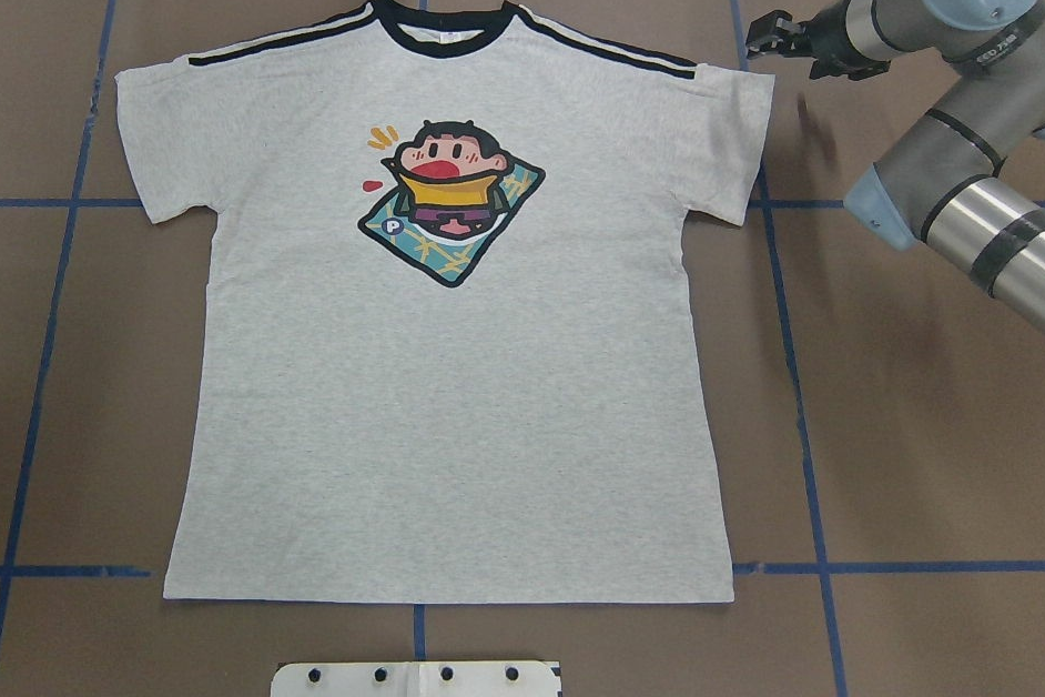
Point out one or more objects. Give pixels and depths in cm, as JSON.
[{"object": "white mounting plate", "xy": [353, 678], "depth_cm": 70.8}]
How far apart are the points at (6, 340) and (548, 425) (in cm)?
58.4
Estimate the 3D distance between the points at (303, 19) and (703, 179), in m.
0.535
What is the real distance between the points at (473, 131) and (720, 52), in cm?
33.7
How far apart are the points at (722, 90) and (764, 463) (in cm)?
45.3
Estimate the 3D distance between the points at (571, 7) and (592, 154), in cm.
21.7
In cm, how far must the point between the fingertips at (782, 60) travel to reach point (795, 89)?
5.7
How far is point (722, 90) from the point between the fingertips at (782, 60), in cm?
7.3
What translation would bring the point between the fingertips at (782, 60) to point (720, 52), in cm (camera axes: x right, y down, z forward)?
-5.3, -2.8, 5.9
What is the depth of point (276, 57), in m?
0.969
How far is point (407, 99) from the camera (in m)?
0.944
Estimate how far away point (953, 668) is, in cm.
73.4
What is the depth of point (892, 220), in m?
0.693
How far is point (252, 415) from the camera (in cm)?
80.7
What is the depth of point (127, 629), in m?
0.737
